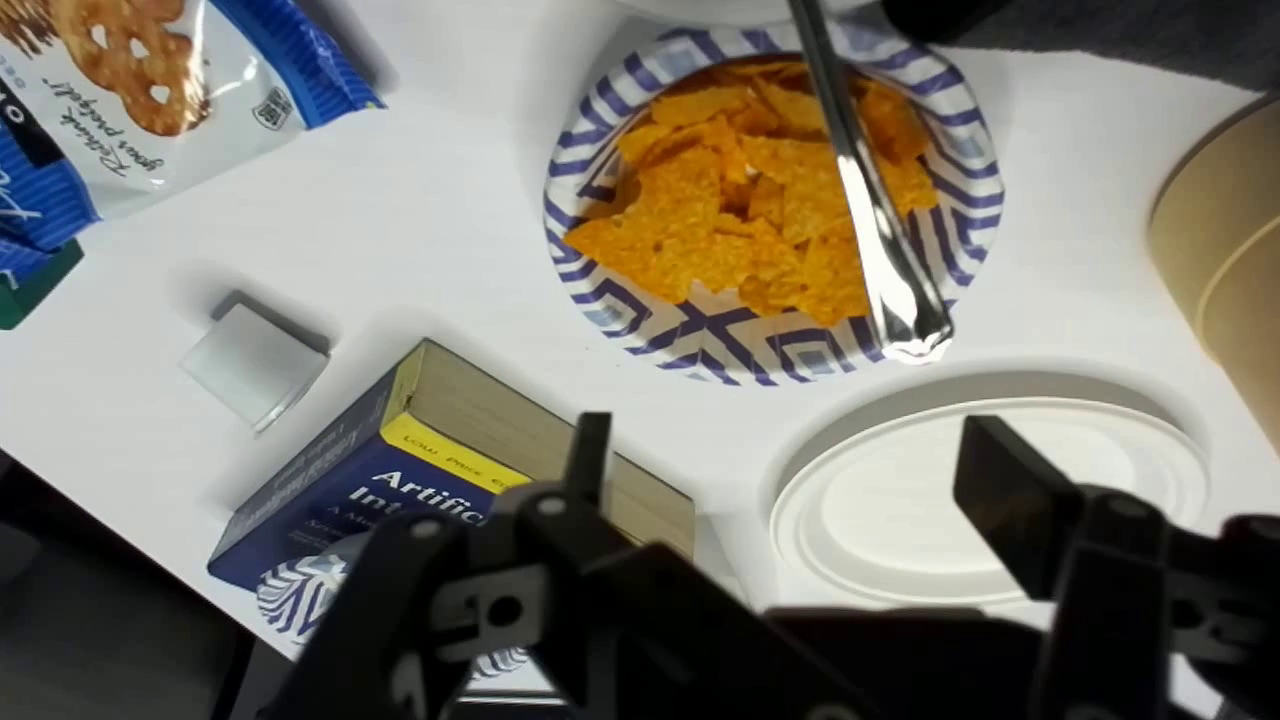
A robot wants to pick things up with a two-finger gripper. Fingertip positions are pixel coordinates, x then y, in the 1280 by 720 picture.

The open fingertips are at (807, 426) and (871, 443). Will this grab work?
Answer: Yes

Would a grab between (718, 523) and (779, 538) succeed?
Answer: No

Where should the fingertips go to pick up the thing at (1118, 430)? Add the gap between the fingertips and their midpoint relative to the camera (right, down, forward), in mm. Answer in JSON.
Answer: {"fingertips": [[782, 438], [856, 467]], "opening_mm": 47, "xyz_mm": [91, 47, 385]}

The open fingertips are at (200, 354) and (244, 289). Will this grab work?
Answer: Yes

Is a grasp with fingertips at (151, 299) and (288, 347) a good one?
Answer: No

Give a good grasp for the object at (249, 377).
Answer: [[167, 312], [348, 385]]

